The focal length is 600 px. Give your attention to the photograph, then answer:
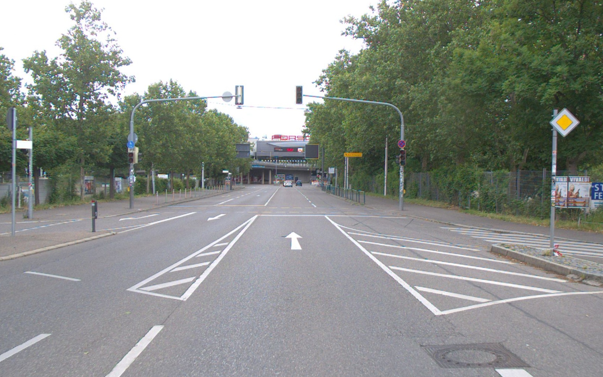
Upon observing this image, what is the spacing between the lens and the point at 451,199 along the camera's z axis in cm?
3755

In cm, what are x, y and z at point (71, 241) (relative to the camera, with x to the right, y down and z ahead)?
(-574, 125, 1503)

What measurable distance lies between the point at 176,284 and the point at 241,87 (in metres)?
25.3

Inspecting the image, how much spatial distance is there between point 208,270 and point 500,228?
14.1 metres

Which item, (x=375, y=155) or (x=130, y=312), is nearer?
(x=130, y=312)

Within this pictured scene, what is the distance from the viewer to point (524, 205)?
27411 millimetres

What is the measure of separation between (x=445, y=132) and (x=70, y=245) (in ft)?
76.3

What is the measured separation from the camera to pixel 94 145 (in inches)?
1421

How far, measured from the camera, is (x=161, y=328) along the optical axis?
6.42m

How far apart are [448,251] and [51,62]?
27.5 m

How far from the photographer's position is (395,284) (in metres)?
9.26

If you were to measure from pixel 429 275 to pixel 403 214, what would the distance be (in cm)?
2048

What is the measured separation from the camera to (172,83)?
5390 cm

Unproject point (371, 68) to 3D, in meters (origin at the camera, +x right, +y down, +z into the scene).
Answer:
(4.87, -7.93, 41.44)

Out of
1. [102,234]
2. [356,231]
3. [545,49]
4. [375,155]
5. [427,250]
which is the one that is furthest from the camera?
[375,155]

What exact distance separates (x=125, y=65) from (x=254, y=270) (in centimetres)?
2806

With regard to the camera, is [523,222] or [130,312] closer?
[130,312]

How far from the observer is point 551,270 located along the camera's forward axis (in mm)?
11373

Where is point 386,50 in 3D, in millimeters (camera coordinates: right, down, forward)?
(6371, -9841, 44847)

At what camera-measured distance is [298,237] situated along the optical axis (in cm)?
1709

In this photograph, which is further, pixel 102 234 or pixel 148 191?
pixel 148 191

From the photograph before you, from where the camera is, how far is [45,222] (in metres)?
23.1

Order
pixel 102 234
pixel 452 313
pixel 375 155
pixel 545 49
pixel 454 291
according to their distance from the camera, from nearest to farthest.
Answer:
1. pixel 452 313
2. pixel 454 291
3. pixel 102 234
4. pixel 545 49
5. pixel 375 155
